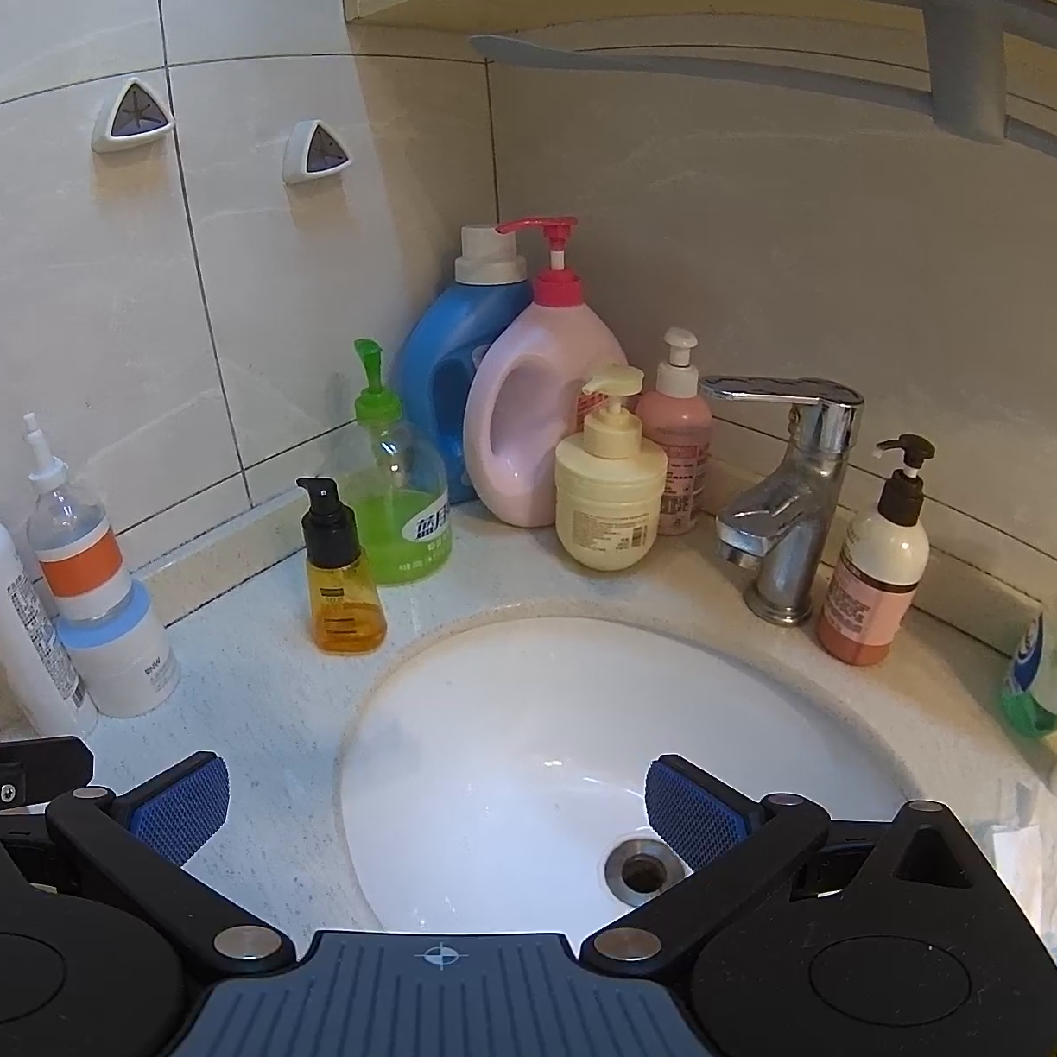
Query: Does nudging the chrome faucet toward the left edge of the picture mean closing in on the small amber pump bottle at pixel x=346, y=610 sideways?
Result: yes
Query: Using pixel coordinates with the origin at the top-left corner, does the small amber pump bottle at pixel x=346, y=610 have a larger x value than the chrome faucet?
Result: no
